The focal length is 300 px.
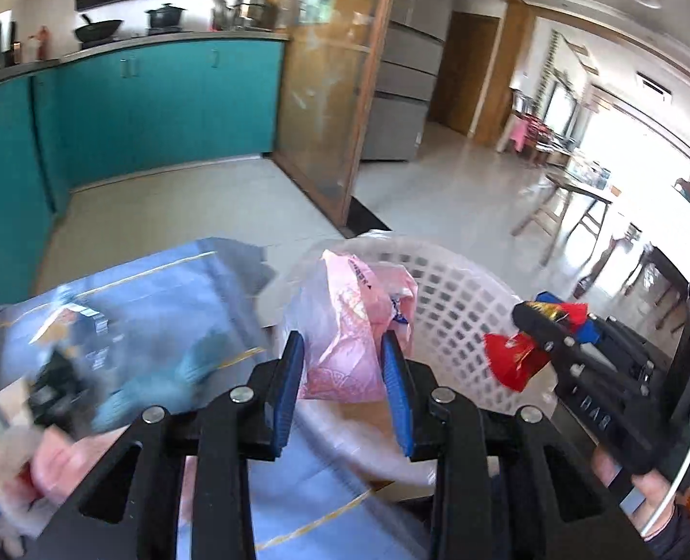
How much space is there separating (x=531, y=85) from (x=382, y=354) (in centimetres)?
496.3

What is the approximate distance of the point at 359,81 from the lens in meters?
0.89

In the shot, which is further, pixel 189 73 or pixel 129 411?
pixel 189 73

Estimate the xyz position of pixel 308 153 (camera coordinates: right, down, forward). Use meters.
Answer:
(-0.172, -0.604, 1.321)

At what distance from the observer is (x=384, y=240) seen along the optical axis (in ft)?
1.11

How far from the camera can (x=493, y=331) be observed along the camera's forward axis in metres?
0.34

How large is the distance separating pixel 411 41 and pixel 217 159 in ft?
4.62

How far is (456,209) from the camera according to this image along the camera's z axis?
167.3 centimetres

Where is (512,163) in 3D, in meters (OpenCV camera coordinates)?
(2.213, -1.504, 3.238)

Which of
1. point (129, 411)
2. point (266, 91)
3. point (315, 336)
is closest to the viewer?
point (315, 336)

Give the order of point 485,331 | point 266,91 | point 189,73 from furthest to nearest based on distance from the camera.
point 266,91 → point 189,73 → point 485,331

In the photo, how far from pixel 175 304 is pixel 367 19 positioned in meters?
1.07

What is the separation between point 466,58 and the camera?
321.6 centimetres

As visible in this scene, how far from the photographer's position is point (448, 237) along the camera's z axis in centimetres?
140.3

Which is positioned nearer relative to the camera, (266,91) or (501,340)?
(501,340)

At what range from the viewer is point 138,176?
128.2 centimetres

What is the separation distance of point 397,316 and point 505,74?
4.50 metres

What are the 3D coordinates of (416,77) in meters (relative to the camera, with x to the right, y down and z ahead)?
(0.477, -1.322, 1.584)

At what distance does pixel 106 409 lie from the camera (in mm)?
161

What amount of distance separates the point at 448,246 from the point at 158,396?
1.33m

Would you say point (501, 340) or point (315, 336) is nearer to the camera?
point (315, 336)

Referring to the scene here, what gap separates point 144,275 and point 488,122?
14.515ft

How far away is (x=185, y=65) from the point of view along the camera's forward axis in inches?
40.60
